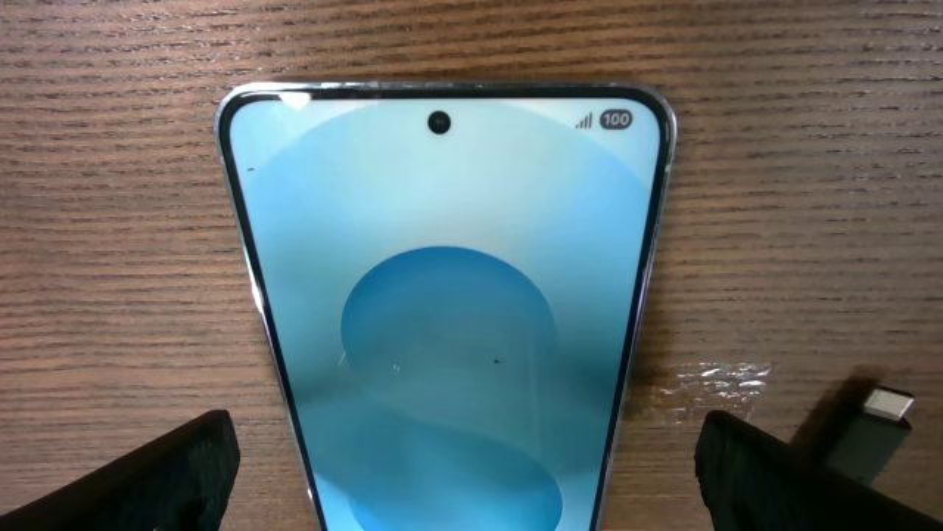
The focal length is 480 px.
Gripper needs to face the phone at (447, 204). What's the shift across and up/down?
=> left: 0.3 cm, up: 4.7 cm
Say the depth of the phone.
=> 7.9 cm
